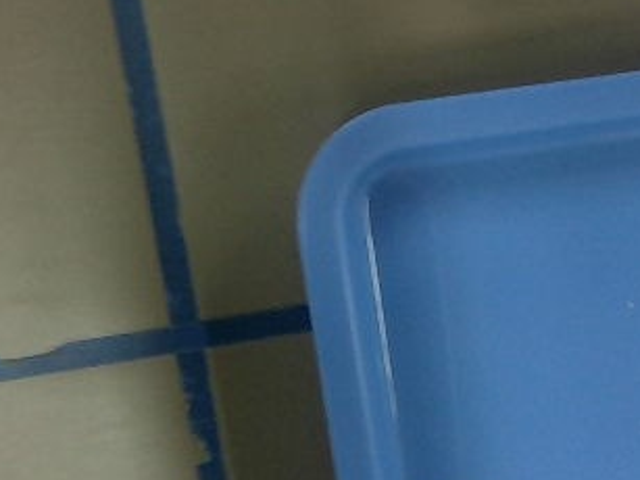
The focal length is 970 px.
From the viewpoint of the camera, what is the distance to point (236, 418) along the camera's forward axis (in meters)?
0.35

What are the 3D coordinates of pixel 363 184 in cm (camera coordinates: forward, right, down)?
(31.3, 1.4, -1.8)

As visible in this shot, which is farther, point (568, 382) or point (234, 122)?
point (568, 382)

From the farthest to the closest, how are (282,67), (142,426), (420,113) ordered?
1. (142,426)
2. (282,67)
3. (420,113)

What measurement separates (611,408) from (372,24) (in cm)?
16.7

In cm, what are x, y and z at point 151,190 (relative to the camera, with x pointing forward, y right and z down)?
(32.9, -5.7, -1.7)

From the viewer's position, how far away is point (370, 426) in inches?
12.65

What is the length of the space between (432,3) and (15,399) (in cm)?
19.6

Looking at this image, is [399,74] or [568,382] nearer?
[399,74]

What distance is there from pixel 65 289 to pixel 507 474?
0.17m

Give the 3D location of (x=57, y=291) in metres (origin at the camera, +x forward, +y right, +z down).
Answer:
(0.333, -0.089, 0.017)

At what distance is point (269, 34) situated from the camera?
32.1 cm

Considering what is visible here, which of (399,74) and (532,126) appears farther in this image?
(399,74)

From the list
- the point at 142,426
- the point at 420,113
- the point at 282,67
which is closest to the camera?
the point at 420,113

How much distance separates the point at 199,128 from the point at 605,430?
18.6 centimetres

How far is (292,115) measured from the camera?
32.7 cm

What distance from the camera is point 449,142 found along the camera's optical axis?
0.997 ft

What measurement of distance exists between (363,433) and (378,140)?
9.7 centimetres

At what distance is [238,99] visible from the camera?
1.065 ft

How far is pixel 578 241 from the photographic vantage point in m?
0.34

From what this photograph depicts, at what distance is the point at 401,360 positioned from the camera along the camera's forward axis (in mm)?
346

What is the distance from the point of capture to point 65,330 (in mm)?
336

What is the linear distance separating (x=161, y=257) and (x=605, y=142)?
0.525 feet
